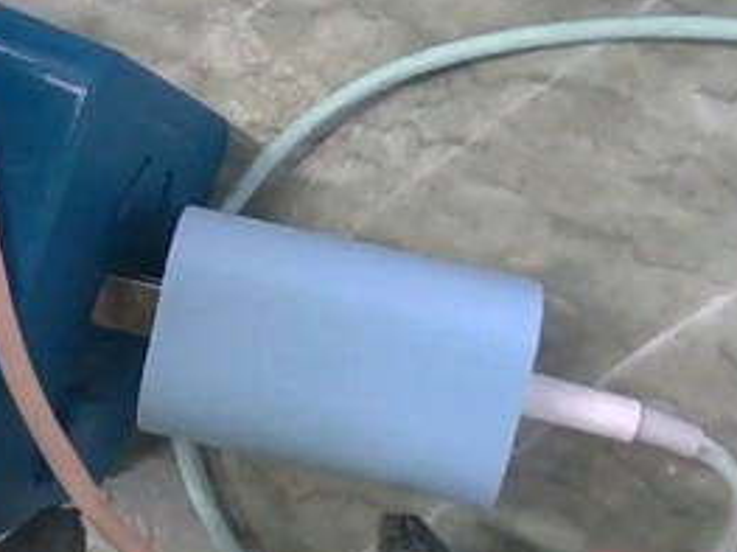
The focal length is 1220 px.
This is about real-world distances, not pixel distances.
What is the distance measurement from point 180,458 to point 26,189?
0.067 m

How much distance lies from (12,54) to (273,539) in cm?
8.7

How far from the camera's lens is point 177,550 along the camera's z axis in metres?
0.183

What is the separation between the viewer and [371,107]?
18.1 centimetres

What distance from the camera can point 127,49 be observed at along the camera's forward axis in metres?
0.184

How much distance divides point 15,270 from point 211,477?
6.6 cm

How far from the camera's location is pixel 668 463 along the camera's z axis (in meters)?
0.176

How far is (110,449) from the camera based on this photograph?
6.56 inches

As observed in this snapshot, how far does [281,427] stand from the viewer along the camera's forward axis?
135mm

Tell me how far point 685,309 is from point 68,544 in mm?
94

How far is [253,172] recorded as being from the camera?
0.587 feet

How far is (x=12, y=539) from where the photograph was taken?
0.420 feet

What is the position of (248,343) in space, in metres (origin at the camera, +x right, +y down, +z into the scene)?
(-0.014, 0.008, 0.133)

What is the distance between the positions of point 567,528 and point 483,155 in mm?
55

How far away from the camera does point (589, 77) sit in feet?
0.581

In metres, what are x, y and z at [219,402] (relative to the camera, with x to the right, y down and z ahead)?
(-0.017, 0.014, 0.134)

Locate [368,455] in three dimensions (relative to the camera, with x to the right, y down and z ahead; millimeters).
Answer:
(0, 20, 136)

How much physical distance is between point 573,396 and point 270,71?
0.220 ft
